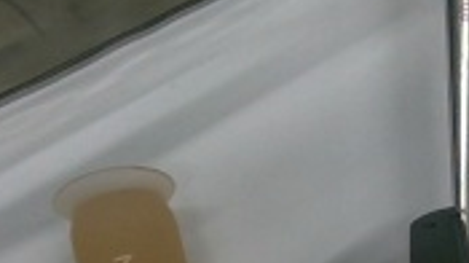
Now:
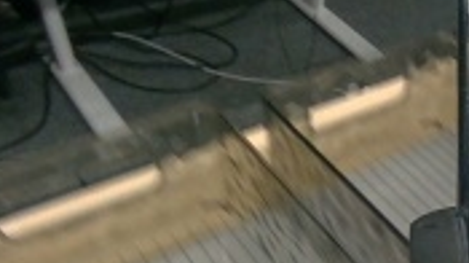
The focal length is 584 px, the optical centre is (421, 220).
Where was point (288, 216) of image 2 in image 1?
out of view
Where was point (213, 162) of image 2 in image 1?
out of view
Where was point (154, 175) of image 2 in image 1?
out of view
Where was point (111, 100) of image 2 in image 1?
out of view
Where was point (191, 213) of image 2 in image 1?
out of view
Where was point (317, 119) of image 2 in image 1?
out of view
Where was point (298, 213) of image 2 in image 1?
out of view
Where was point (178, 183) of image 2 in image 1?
out of view
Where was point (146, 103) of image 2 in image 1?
out of view
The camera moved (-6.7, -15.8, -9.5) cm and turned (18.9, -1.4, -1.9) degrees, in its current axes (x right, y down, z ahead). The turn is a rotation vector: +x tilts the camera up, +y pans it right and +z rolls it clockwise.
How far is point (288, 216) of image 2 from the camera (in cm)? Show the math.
Same point in image 1: out of view, so can't triangulate
Depth by eye ≈ 29.9 cm
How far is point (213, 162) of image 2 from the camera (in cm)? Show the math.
Same point in image 1: out of view, so can't triangulate
Depth by eye ≈ 34.4 cm
